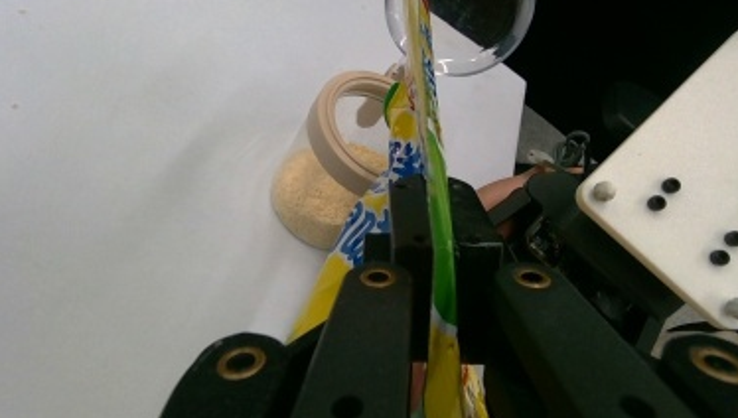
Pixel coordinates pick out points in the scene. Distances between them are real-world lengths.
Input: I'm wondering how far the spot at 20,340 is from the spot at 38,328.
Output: approximately 0.8 cm
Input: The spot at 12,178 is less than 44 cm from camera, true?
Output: yes
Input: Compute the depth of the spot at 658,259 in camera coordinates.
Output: approximately 11.4 cm
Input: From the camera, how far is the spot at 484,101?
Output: approximately 45.3 cm
